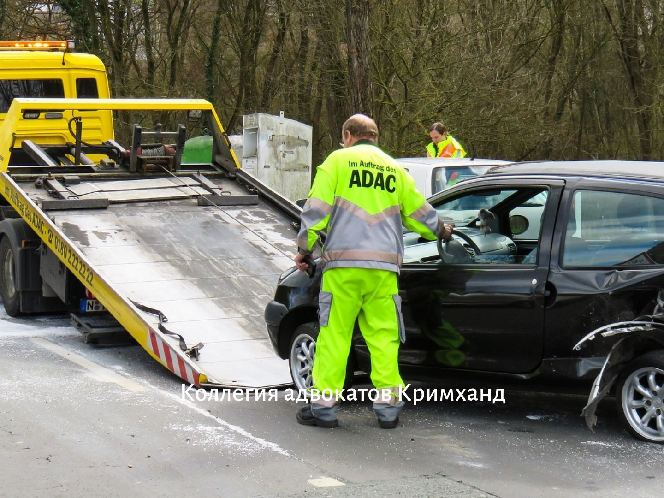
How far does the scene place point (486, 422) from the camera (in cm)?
603

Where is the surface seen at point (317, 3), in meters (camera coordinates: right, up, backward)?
(-0.29, 4.83, -19.47)

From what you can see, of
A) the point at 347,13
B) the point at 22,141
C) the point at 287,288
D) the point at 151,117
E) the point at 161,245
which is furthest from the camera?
the point at 151,117

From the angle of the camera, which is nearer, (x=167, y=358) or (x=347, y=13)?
(x=167, y=358)

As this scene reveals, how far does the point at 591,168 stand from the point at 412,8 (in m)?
12.9

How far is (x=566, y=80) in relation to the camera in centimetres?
2227

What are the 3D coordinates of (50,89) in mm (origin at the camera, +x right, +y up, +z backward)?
(-3530, 1998, -12446)

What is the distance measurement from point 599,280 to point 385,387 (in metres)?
1.37

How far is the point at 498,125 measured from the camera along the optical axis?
18.2 meters

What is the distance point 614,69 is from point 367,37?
9977 mm

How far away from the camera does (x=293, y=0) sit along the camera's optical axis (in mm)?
21383

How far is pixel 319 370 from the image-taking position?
5.86 meters

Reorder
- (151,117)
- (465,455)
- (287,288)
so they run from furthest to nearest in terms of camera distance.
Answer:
1. (151,117)
2. (287,288)
3. (465,455)

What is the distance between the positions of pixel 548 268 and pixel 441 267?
27.6 inches

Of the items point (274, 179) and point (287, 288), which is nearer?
point (287, 288)

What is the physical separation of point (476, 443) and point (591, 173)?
1681mm

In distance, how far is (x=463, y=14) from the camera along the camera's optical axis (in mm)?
18978

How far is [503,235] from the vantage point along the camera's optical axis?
628 centimetres

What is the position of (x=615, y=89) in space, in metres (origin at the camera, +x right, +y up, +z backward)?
(6.28, 3.53, -21.90)

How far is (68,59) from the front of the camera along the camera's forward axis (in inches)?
491

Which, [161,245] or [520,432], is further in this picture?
[161,245]

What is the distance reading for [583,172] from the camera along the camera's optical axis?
5718mm

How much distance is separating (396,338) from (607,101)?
58.5 ft
